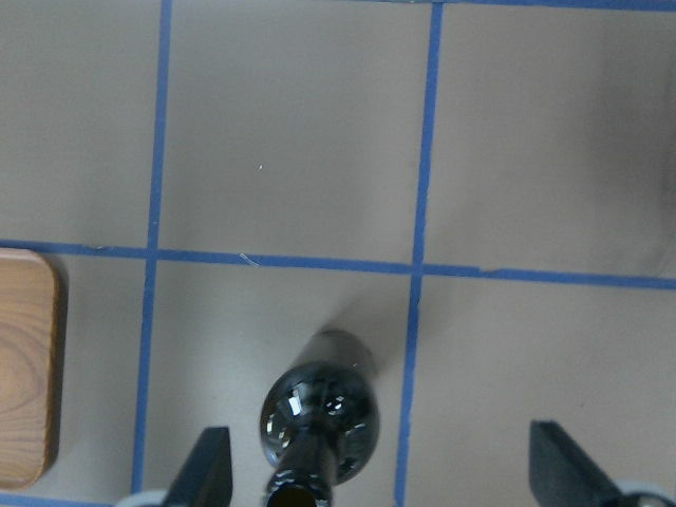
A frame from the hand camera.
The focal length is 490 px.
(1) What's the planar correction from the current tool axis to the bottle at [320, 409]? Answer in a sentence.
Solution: In the gripper frame, pointing the fingers straight at the bottle at [320, 409] calls for a shift of 0.9 inches to the left and 1.6 inches down.
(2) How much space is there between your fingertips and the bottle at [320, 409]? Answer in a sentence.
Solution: The separation between the fingertips and the bottle at [320, 409] measures 4.7 inches.
